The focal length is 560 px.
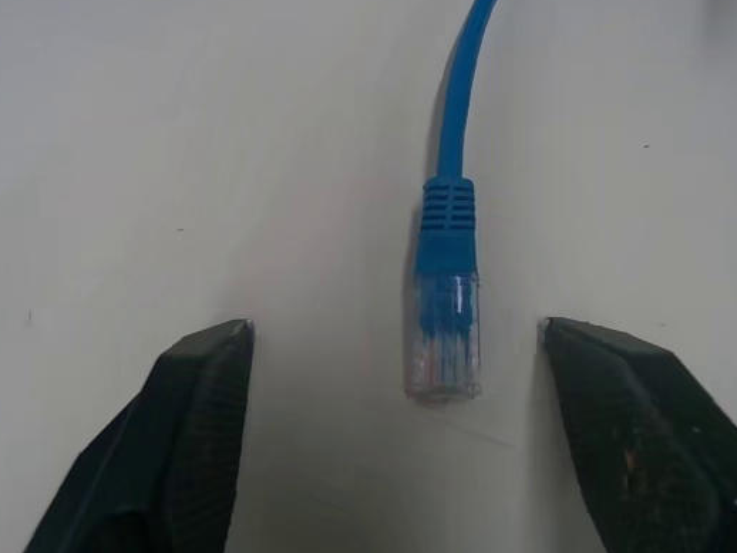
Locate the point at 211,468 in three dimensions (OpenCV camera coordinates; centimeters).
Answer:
(-2.2, 2.6, 7.6)

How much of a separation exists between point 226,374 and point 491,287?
5.1cm

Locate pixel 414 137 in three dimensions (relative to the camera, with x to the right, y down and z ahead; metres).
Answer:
(0.010, -0.030, 0.123)

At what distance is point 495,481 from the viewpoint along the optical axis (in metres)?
0.092

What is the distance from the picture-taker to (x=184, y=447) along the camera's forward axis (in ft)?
0.217

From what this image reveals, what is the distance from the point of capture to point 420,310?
0.100 m

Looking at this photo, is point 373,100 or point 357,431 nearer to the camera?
point 357,431

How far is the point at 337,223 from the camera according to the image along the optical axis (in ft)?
0.377

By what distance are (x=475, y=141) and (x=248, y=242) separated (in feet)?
0.169

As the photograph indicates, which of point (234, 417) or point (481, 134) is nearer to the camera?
point (234, 417)

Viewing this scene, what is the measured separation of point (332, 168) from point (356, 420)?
5.4cm

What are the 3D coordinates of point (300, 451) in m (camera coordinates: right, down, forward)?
(-0.011, 0.030, 0.094)

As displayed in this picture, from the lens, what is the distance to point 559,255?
0.351ft

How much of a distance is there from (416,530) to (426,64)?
3.97 inches

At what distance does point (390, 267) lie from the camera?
0.111 meters

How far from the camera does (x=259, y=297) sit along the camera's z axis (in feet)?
0.356

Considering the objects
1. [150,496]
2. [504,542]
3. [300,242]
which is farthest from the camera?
[300,242]

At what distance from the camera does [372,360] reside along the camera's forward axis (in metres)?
0.102

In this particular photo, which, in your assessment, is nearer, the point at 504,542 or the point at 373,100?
the point at 504,542

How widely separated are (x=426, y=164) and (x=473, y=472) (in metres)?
0.063

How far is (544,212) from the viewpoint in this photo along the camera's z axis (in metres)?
0.110

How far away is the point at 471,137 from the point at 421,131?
0.038ft

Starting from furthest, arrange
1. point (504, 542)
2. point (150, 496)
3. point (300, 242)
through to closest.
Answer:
1. point (300, 242)
2. point (504, 542)
3. point (150, 496)
